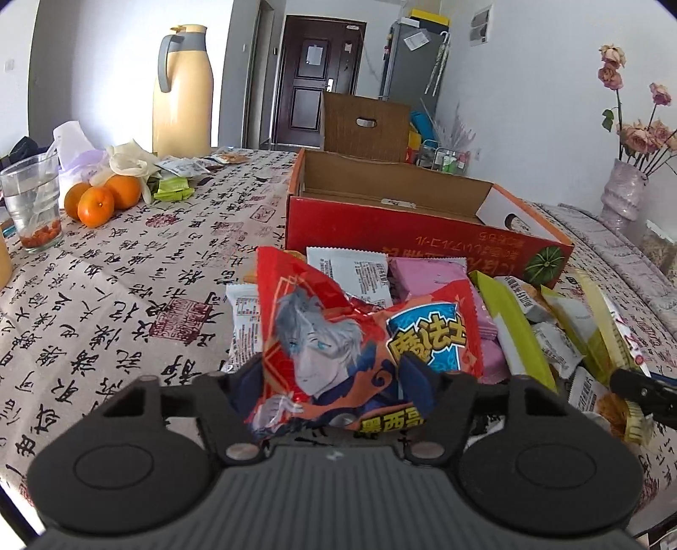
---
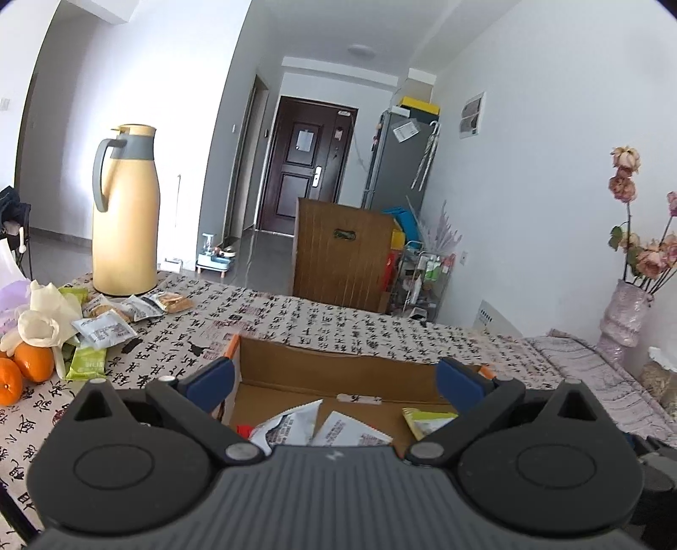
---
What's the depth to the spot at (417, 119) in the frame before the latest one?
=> 97.9 in
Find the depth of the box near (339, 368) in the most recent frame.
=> 14.7 in
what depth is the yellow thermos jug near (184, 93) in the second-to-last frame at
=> 19.9 in
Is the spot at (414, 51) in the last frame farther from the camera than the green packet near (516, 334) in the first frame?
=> Yes
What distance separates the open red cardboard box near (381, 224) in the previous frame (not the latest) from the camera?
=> 10.7 in
